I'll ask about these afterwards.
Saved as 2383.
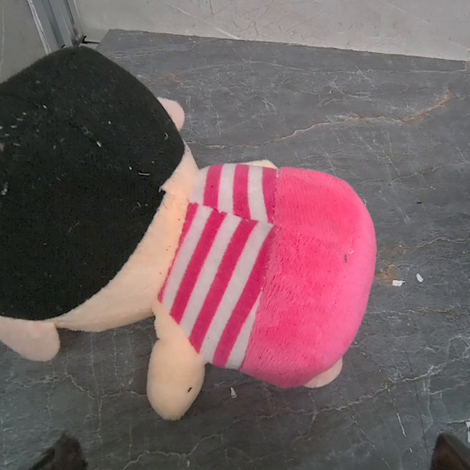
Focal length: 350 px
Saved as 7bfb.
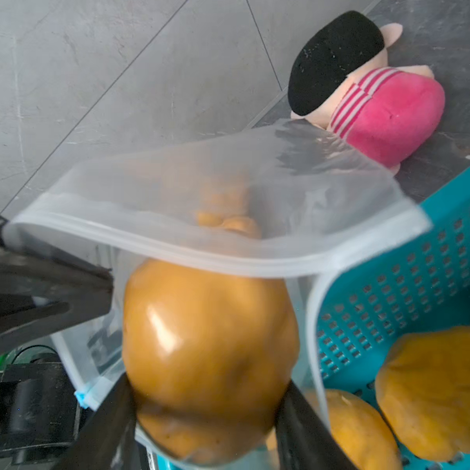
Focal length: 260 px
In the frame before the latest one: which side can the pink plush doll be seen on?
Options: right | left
left

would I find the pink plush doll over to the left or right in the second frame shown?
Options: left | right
right

